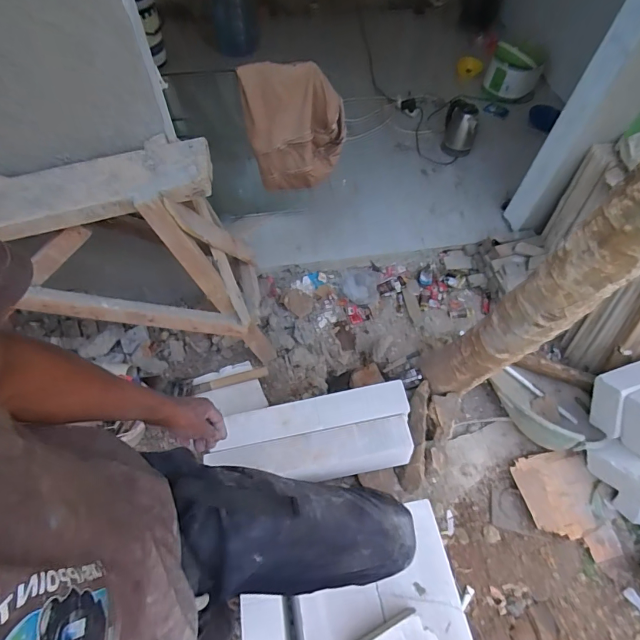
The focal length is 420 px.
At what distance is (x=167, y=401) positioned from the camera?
1.994 ft

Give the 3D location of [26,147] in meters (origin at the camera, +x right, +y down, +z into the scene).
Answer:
(-0.772, -0.454, 1.095)

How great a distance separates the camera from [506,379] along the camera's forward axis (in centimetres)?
156.6

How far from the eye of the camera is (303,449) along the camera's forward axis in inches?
45.68

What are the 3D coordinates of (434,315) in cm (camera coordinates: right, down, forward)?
(47.0, -1.8, 170.8)

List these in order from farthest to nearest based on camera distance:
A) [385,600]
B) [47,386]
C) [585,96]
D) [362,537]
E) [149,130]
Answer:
[585,96] > [149,130] > [385,600] > [362,537] > [47,386]

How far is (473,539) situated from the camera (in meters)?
1.286

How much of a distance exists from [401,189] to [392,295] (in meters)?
0.568

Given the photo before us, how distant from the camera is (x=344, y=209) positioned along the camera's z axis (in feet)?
6.206

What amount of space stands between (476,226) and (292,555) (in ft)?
5.557

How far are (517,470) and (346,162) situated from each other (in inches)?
58.81

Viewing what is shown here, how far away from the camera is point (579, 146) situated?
4.907ft

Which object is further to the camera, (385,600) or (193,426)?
(385,600)

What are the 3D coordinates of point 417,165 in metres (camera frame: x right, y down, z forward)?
(0.476, -0.759, 2.036)

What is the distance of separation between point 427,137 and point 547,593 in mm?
1939

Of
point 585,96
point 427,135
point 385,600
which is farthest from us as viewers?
point 427,135

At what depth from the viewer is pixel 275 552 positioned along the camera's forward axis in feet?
1.803

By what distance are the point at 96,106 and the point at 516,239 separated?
5.233 ft

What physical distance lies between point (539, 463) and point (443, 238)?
988 millimetres

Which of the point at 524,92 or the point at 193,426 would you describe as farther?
the point at 524,92

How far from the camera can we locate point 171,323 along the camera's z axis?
1246mm

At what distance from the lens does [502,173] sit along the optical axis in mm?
1919

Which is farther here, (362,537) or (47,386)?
(362,537)
